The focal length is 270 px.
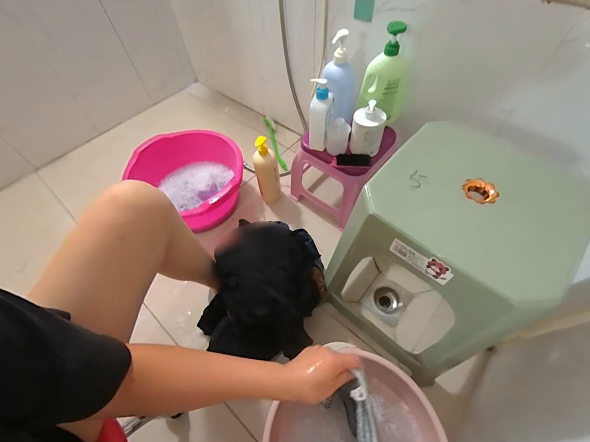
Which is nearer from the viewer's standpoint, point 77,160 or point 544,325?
point 544,325

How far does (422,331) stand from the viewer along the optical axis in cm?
79.5

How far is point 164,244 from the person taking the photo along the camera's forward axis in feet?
1.598

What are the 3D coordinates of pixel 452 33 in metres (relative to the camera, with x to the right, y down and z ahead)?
(0.359, -0.428, 0.612)

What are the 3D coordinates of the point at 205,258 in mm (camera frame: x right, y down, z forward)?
(-195, 81, 582)

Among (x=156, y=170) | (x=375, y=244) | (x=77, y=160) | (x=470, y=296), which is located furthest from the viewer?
(x=77, y=160)

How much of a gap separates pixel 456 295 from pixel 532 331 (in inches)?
15.10

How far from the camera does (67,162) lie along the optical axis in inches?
49.58

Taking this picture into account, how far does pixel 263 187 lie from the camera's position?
39.38 inches

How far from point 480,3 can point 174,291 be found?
106.9cm

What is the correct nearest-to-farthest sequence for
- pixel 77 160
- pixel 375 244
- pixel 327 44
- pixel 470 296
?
1. pixel 470 296
2. pixel 375 244
3. pixel 327 44
4. pixel 77 160

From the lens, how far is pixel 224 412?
70.3 centimetres

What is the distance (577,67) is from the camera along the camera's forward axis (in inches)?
21.00

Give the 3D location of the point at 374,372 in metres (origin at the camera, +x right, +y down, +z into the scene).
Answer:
(0.204, 0.390, 0.689)

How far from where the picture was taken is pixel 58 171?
4.090 feet

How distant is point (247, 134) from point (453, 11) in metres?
0.919

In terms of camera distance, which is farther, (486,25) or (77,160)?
(77,160)

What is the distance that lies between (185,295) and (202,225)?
0.768ft

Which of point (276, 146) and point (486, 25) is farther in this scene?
point (276, 146)

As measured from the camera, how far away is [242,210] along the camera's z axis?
102.4cm

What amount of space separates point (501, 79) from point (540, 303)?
1.814 ft

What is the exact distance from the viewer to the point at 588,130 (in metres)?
0.583

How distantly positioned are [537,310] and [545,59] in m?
0.543
